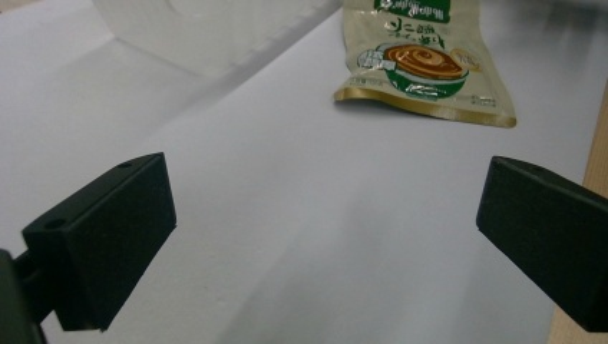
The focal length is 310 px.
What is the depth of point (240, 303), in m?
0.139
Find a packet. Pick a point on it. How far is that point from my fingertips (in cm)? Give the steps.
Where the fingertips would meet: at (331, 177), depth ≈ 11.2 cm
Packet: at (420, 66), depth ≈ 22.4 cm
Ahead = object depth - fingertip depth = 22.4 - 11.2 = 11.2 cm
Right of the fingertips ≈ 7.4 cm
Down from the fingertips ≈ -7.8 cm
Straight-line distance = √(ahead² + right² + down²) = √(11.2² + 7.4² + (-7.8)²) = 15.5 cm
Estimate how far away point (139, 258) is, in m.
0.077
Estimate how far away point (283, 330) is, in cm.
13.2
